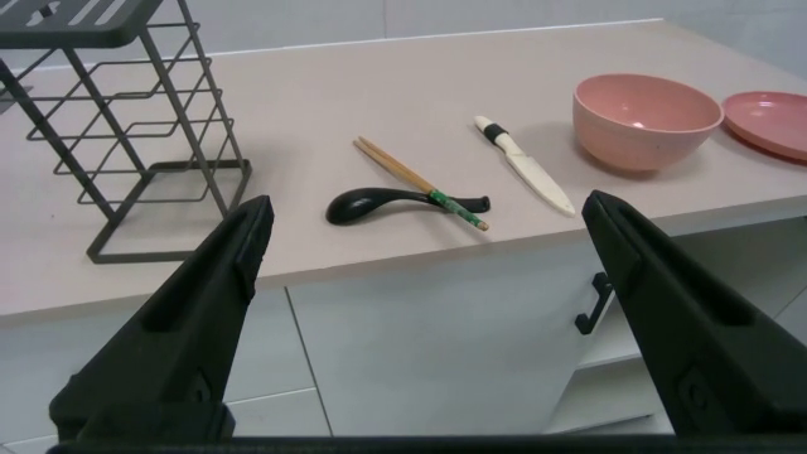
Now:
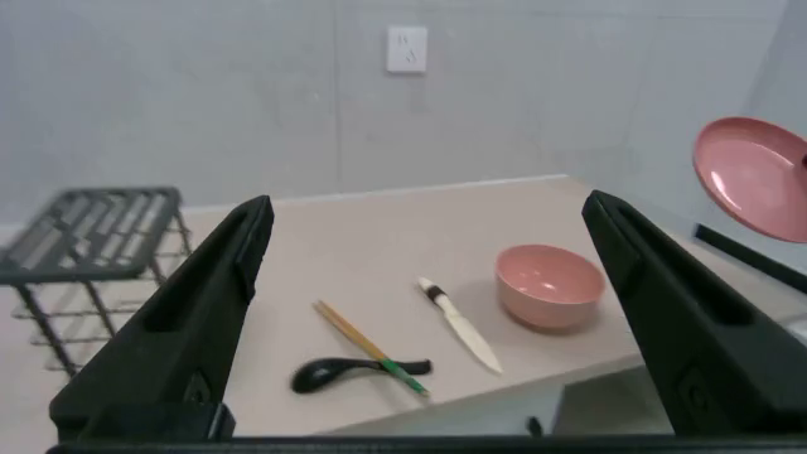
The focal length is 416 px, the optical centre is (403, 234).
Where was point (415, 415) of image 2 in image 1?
[470, 253]
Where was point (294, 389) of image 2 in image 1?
[329, 219]
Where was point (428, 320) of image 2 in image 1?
[485, 159]
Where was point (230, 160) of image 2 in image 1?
out of view
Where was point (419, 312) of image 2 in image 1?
[475, 150]
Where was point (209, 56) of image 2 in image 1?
out of view
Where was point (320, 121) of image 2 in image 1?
out of view
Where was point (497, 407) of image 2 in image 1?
[563, 256]
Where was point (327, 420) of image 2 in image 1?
[367, 251]
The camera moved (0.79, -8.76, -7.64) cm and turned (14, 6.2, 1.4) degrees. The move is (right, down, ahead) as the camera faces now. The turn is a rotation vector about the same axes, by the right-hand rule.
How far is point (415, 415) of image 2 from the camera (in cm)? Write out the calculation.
Match in image 1: (470, 253)
Lens distortion: small
Without the rotation = (470, 253) rotated by (-14, -6.2, -1.4) degrees = (428, 356)
Disparity in y = 356 − 415 = -59 px
Pixels from centre = 356 − 234 = 122 px
Depth = (focal length × move down − pixels from centre × move ahead) ÷ disparity = (416 × (-8.76) − 122 × (-7.64)) ÷ (-59) = (-3644.16 − (-932.08)) ÷ (-59) = -2712.08 ÷ (-59) = 46.0 cm
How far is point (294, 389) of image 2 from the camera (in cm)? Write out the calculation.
Match in image 1: (329, 219)
Lens distortion: small
Without the rotation = (329, 219) rotated by (-14, -6.2, -1.4) degrees = (280, 325)
Disparity in y = 325 − 389 = -64 px
Pixels from centre = 325 − 234 = 91 px
Depth = (focal length × move down − pixels from centre × move ahead) ÷ disparity = (416 × (-8.76) − 91 × (-7.64)) ÷ (-64) = (-3644.16 − (-695.24)) ÷ (-64) = -2948.92 ÷ (-64) = 46.1 cm
